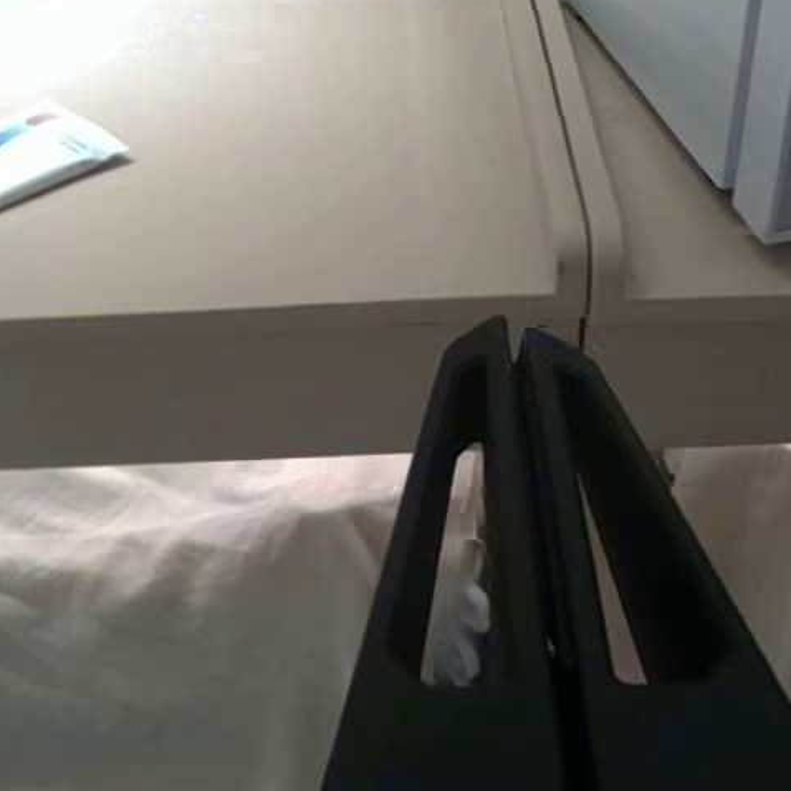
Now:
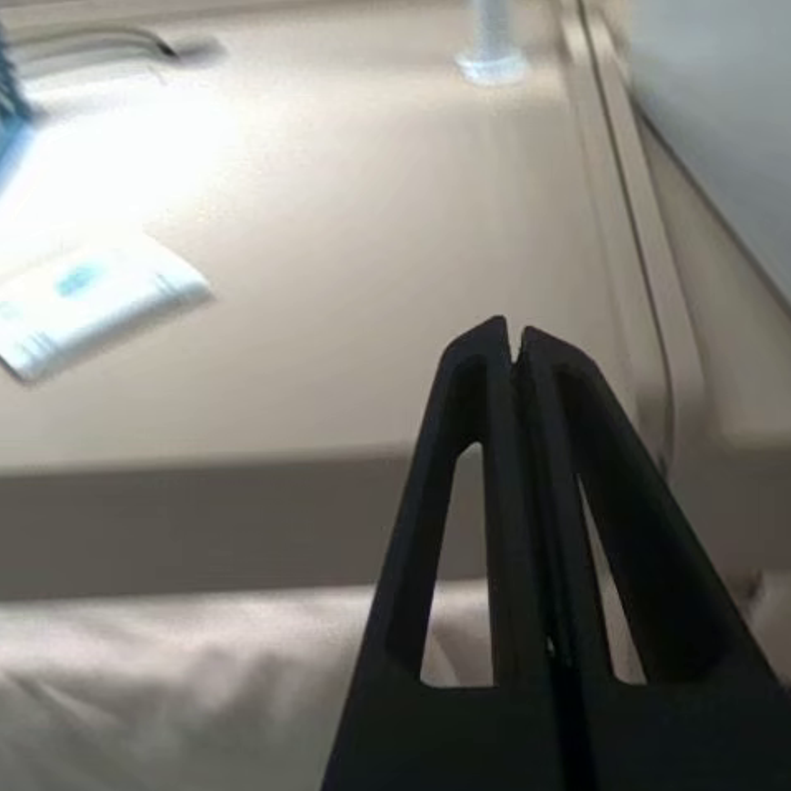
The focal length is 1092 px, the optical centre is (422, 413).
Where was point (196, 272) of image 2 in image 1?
[113, 138]
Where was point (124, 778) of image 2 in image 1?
[39, 667]
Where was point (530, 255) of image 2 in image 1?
[455, 128]
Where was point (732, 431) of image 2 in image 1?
[648, 291]
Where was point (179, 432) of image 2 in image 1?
[98, 288]
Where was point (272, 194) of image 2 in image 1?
[193, 70]
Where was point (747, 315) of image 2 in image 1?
[666, 187]
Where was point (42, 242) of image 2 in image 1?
out of view
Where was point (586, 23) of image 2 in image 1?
out of view
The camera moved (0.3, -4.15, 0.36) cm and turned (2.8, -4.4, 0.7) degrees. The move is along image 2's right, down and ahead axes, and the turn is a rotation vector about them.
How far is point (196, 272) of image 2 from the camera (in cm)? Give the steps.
In image 1: (113, 138)
Lens distortion: small
Without the rotation = (113, 138) rotated by (-2.8, 4.4, -0.7) degrees = (202, 202)
Parallax in y = 202 - 272 = -70 px
Pixels from centre = 202 - 413 = -211 px
Depth = (focal length * move down - pixels from centre * move ahead) / parallax = (1092 * (-4.15) - (-211) * 0.36) / (-70) = (-4531.8 - (-75.96)) / (-70) = -4455.84 / (-70) = 63.7 cm
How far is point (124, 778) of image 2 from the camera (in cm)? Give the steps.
In image 1: (39, 667)
Lens distortion: small
Without the rotation = (39, 667) rotated by (-2.8, 4.4, -0.7) degrees = (130, 721)
Parallax in y = 721 - 778 = -57 px
Pixels from centre = 721 - 413 = 308 px
Depth = (focal length * move down - pixels from centre * move ahead) / parallax = (1092 * (-4.15) - 308 * 0.36) / (-57) = (-4531.8 - 110.88) / (-57) = -4642.68 / (-57) = 81.5 cm
